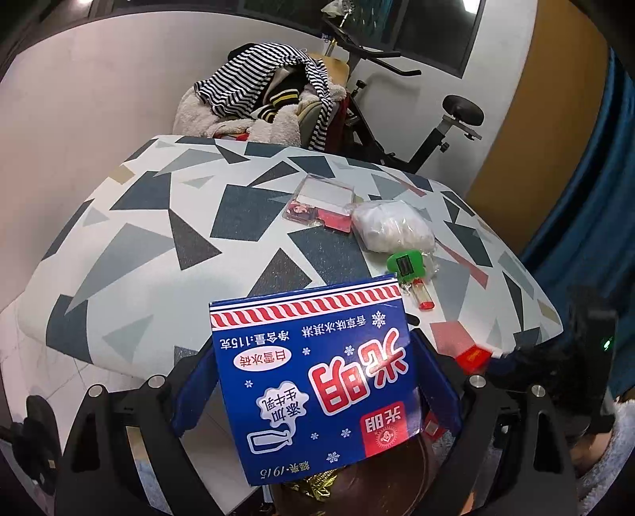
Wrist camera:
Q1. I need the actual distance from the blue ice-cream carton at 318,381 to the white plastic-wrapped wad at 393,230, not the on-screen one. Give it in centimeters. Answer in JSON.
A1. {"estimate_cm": 25.6}

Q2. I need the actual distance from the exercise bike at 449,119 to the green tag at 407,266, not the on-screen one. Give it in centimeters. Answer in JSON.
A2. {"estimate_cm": 96.3}

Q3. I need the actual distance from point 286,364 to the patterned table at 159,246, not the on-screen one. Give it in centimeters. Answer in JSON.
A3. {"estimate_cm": 25.7}

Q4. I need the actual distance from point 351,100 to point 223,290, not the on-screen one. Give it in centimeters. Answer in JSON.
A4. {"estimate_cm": 120.6}

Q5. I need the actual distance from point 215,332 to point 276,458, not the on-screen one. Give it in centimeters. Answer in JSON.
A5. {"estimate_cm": 5.6}

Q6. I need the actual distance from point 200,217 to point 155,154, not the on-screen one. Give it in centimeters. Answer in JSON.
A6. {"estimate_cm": 28.6}

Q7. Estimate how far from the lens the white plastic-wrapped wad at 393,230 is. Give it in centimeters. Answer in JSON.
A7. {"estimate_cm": 30.5}

